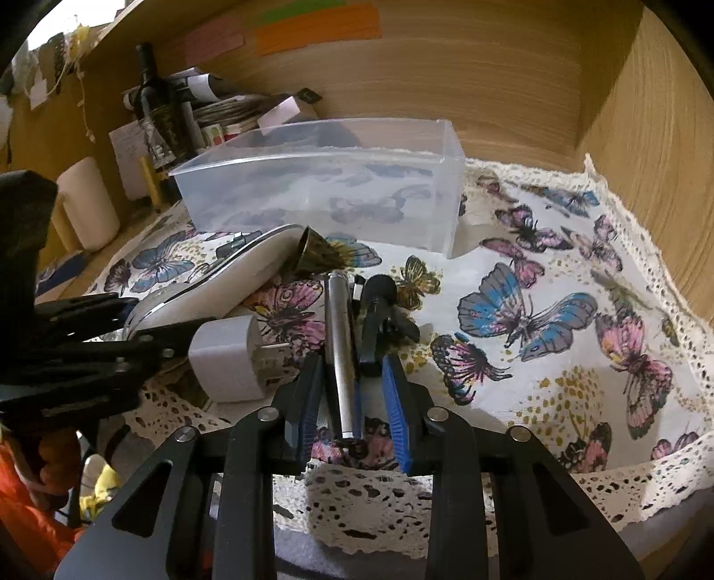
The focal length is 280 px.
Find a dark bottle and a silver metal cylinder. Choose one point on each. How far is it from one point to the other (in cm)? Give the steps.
Dark bottle: at (157, 109), depth: about 24.8 cm
Silver metal cylinder: at (338, 312), depth: about 13.3 cm
Difference across the image: about 37.9 cm
Depth difference = 24.8 - 13.3 = 11.5 cm
Distance = sqrt(difference across the image^2 + depth difference^2) = sqrt(37.9^2 + 11.5^2) = 39.6 cm
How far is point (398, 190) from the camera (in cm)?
17.2
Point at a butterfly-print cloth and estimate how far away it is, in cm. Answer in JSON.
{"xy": [546, 337], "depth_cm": 11.4}
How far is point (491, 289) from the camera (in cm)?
16.4
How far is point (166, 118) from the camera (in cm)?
26.5
